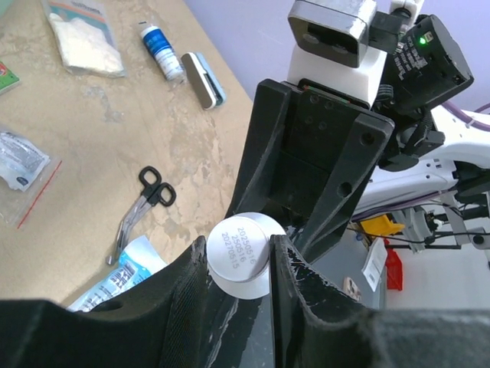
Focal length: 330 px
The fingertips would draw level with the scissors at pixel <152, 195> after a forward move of 21.0 cm.
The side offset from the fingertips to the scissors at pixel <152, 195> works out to 14.0 cm left.
